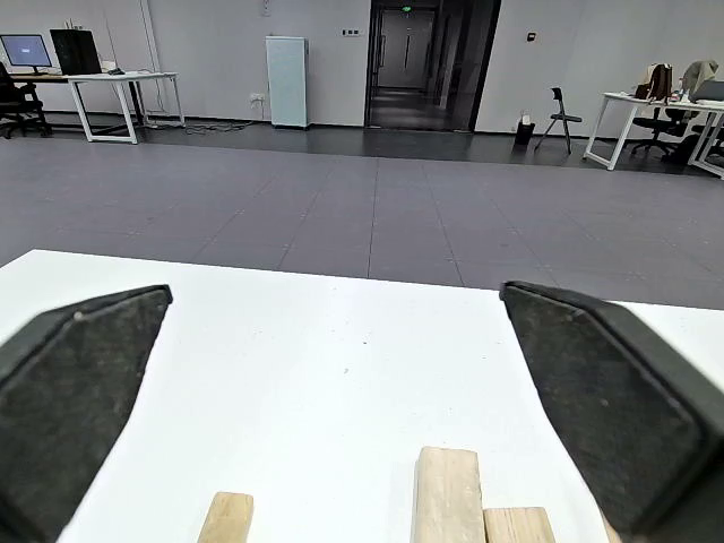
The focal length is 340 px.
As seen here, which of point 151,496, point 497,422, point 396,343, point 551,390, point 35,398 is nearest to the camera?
point 35,398

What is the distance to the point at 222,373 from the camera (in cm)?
31.0

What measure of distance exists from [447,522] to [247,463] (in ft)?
0.45

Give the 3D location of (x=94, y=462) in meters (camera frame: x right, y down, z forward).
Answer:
(-0.052, 0.036, 0.068)

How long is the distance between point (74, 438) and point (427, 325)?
1.109ft

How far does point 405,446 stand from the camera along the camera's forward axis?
258 mm

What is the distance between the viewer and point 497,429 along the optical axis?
0.27m

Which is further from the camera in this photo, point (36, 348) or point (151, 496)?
point (151, 496)

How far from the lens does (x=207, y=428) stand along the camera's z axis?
26.4 centimetres

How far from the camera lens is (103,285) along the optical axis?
416mm

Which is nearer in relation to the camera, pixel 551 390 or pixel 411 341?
pixel 551 390

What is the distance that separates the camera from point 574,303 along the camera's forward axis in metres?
0.07

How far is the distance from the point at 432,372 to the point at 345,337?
0.09 meters

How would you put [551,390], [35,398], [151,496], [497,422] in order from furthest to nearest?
[497,422] > [151,496] > [551,390] > [35,398]

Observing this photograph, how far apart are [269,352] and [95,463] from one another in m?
0.27

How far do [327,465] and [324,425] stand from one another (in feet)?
0.10

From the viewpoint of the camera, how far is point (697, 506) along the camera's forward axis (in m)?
0.04

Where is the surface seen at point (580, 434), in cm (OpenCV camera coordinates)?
(4.5, 3.1, 6.8)

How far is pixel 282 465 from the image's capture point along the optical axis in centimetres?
24.2

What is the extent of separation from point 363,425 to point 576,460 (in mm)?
219

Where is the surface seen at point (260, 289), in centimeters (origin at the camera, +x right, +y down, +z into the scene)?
(-11.3, 1.0, 41.7)

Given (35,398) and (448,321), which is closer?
(35,398)

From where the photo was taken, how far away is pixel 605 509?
0.203ft
